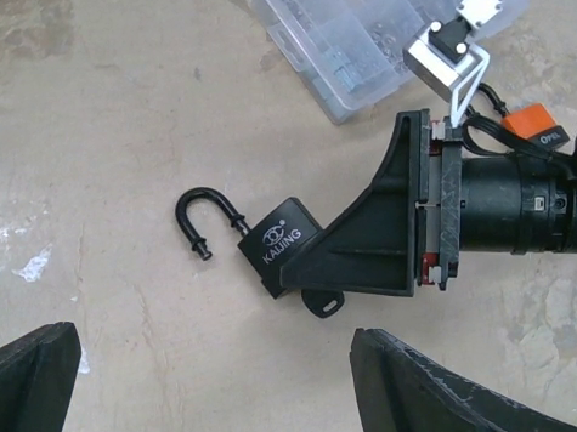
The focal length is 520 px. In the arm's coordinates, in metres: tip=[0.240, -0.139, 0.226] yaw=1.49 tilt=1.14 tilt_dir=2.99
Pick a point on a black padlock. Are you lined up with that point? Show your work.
Black padlock: pixel (284, 231)
Spot straight below the gripper: (176, 381)
Offset right in the picture ≈ 0.069 m
Offset up in the picture ≈ 0.101 m
Picture right, in the arm's axes = (cos(yaw), sin(yaw)) = (cos(1.49), sin(1.49)) = (0.081, 0.997)
Picture up, in the arm's axes = (-sin(yaw), cos(yaw)) = (-0.997, 0.081)
Move = offset right × picture right + offset up × picture up = 0.069 × (0.081, 0.997) + 0.101 × (-0.997, 0.081) = (-0.095, 0.077) m
Goal = tip + move = (0.240, -0.139) + (-0.095, 0.077) = (0.145, -0.062) m
Length of the move = √((-0.095)² + 0.077²) = 0.122 m
Lined up (within 0.02 m)? 0.122 ≥ 0.02, so no
